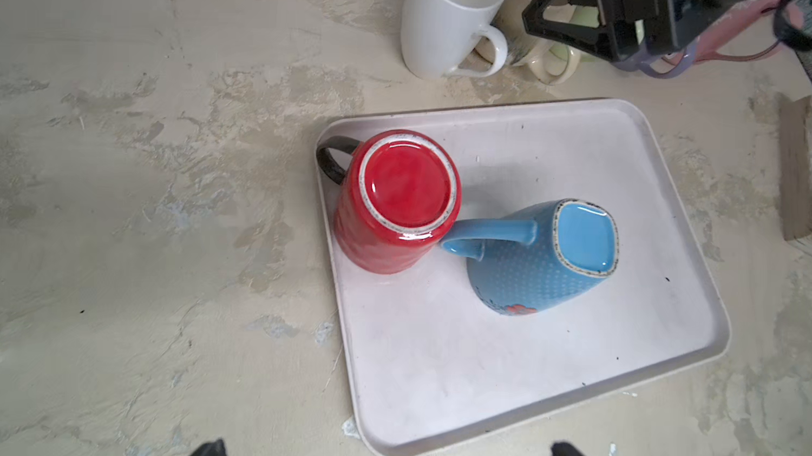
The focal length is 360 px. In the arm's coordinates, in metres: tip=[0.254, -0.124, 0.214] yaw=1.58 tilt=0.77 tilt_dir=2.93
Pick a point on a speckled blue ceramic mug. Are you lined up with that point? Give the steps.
Speckled blue ceramic mug: pixel (543, 256)
Going straight down, the gripper lands at: (338, 364)
Gap right in the picture ≈ 0.129 m
Gap up in the picture ≈ 0.067 m
Picture right, in the arm's axes = (cos(yaw), sin(yaw)) = (cos(1.58), sin(1.58)) = (-0.009, 1.000)
Picture up, in the arm's axes = (-sin(yaw), cos(yaw)) = (-1.000, -0.009)
Move = gap right × picture right + gap up × picture up = 0.129 × (-0.009, 1.000) + 0.067 × (-1.000, -0.009) = (-0.068, 0.128) m
Goal = tip + move = (0.254, -0.124) + (-0.068, 0.128) = (0.186, 0.004) m
Length of the move = √((-0.068)² + 0.128²) = 0.145 m
Lined up (within 0.02 m)? 0.145 ≥ 0.02, so no
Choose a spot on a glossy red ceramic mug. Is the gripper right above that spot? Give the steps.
Glossy red ceramic mug: pixel (398, 202)
Going straight down, the gripper lands at: (338, 364)
Gap right in the picture ≈ 0.029 m
Gap up in the picture ≈ 0.097 m
Picture right, in the arm's axes = (cos(yaw), sin(yaw)) = (cos(1.58), sin(1.58)) = (-0.009, 1.000)
Picture up, in the arm's axes = (-sin(yaw), cos(yaw)) = (-1.000, -0.009)
Move = gap right × picture right + gap up × picture up = 0.029 × (-0.009, 1.000) + 0.097 × (-1.000, -0.009) = (-0.097, 0.028) m
Goal = tip + move = (0.254, -0.124) + (-0.097, 0.028) = (0.157, -0.096) m
Length of the move = √((-0.097)² + 0.028²) = 0.101 m
Lined up (within 0.02 m)? 0.101 ≥ 0.02, so no
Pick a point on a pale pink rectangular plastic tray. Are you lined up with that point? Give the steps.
Pale pink rectangular plastic tray: pixel (480, 383)
Going straight down, the gripper lands at: (338, 364)
Gap right in the picture ≈ 0.117 m
Gap up in the picture ≈ -0.017 m
Picture right, in the arm's axes = (cos(yaw), sin(yaw)) = (cos(1.58), sin(1.58)) = (-0.009, 1.000)
Picture up, in the arm's axes = (-sin(yaw), cos(yaw)) = (-1.000, -0.009)
Move = gap right × picture right + gap up × picture up = 0.117 × (-0.009, 1.000) + (-0.017) × (-1.000, -0.009) = (0.016, 0.117) m
Goal = tip + move = (0.254, -0.124) + (0.016, 0.117) = (0.270, -0.007) m
Length of the move = √(0.016² + 0.117²) = 0.118 m
Lined up (within 0.02 m)? 0.118 ≥ 0.02, so no
